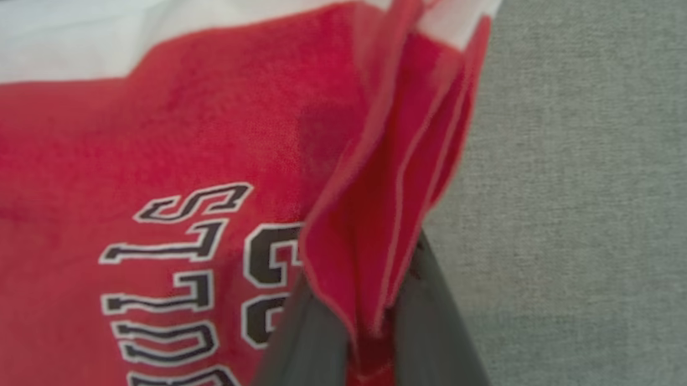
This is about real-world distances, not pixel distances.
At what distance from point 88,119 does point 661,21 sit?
7.50 inches

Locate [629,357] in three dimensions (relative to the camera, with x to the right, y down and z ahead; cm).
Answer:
(9.7, 5.5, 14.1)

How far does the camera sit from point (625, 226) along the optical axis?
0.136m

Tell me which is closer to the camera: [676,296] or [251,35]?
[251,35]

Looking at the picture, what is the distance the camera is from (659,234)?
0.452 feet

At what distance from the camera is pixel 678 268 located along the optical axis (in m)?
0.139

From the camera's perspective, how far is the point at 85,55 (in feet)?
0.399

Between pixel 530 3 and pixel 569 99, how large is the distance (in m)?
0.034

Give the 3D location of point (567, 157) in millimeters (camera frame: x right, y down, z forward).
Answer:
(74, -11, 133)

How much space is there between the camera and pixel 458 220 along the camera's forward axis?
13.2 cm

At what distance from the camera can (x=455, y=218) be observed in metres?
0.132

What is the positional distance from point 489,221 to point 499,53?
55mm

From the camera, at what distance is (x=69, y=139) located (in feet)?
0.397

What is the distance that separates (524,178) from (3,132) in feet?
0.520

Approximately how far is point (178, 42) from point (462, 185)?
3.86 inches

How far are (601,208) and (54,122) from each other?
0.173 metres

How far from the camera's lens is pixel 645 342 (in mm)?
141

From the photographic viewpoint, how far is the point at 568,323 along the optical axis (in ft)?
0.451

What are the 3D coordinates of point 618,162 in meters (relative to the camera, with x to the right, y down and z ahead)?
(0.092, -0.010, 0.135)
